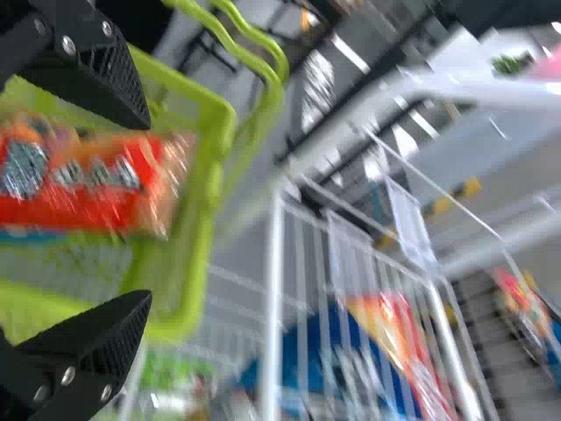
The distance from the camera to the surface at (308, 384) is 34.2 cm.
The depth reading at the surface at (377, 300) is 37.7 cm.
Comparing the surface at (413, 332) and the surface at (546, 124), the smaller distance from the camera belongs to the surface at (413, 332).
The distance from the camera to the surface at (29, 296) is 22.6 cm.
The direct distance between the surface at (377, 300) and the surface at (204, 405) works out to 24.0 cm.
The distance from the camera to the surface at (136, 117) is 14.1 cm.
